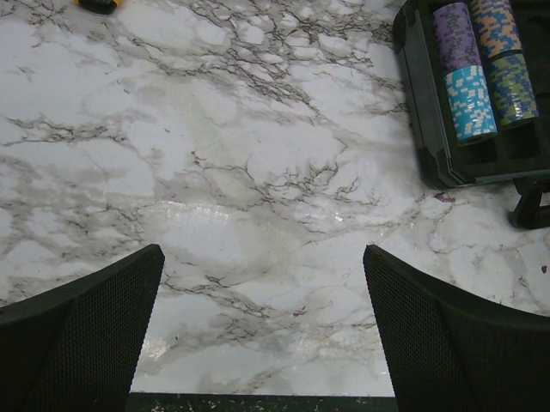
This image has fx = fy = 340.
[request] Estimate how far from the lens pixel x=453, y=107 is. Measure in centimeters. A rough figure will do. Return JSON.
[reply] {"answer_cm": 33}
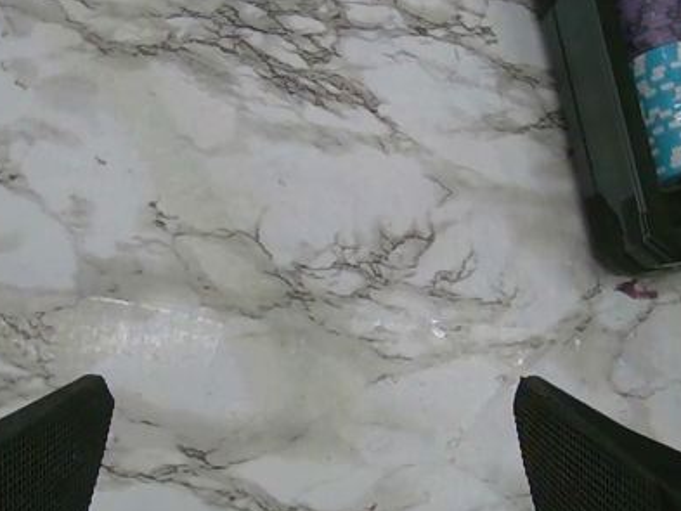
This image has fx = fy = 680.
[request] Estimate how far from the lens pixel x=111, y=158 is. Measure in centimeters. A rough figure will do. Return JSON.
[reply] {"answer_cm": 34}
